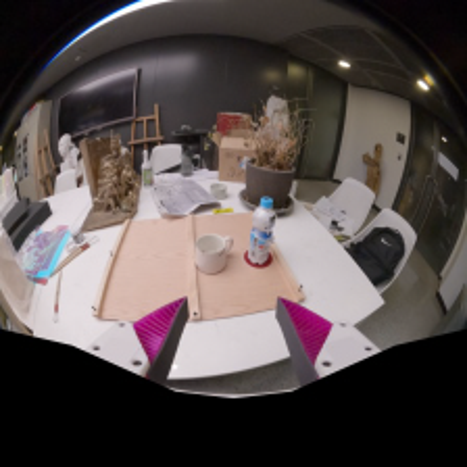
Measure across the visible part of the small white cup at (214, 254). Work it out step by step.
Actual size ≈ 11.6 cm
Edges: (214, 234), (214, 274)
Size in the image = 274 - 234 = 40 px
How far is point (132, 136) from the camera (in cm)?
201.6
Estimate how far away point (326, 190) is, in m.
3.247
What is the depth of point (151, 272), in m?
0.490
